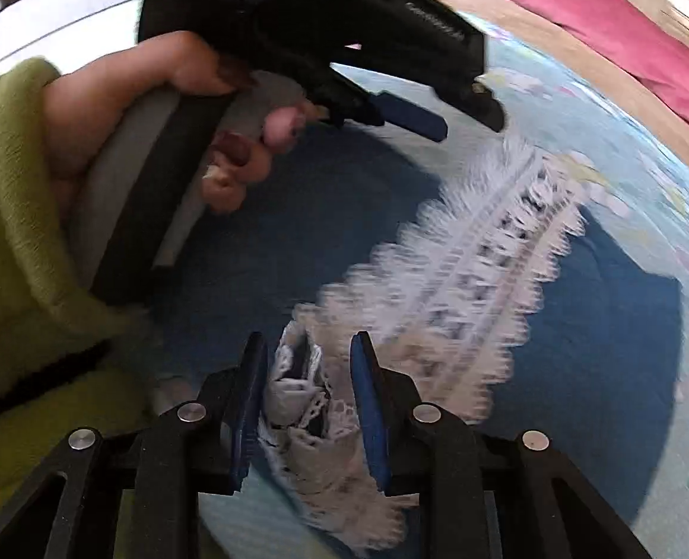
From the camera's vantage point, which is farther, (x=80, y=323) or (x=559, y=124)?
(x=559, y=124)

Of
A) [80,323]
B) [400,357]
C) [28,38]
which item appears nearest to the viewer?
[80,323]

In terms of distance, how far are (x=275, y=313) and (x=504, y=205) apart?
0.435 ft

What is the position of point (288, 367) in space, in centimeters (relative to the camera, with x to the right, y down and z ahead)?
(-1.9, 3.2, 12.7)

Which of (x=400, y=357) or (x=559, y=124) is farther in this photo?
(x=559, y=124)

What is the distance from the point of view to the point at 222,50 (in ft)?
0.319

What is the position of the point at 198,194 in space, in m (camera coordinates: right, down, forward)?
(-0.050, -0.029, 0.116)

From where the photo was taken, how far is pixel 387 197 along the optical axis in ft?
0.640

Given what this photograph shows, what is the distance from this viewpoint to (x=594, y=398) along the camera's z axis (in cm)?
13.9

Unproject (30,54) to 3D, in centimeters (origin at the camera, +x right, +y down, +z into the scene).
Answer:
(-107.6, -78.2, 72.6)

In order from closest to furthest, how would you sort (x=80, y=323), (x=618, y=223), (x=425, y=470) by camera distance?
(x=425, y=470), (x=80, y=323), (x=618, y=223)

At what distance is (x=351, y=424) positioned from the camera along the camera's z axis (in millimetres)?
121

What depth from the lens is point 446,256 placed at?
16.7cm

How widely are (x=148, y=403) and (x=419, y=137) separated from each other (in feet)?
0.813

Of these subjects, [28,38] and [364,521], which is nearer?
[364,521]

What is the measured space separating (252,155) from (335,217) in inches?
2.65

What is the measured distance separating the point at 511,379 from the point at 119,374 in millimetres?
171

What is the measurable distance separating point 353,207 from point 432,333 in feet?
0.260

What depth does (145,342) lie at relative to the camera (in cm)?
14.4

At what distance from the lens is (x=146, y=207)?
0.336ft

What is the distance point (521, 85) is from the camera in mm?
349

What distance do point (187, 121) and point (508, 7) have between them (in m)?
0.969

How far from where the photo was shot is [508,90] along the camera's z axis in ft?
1.095
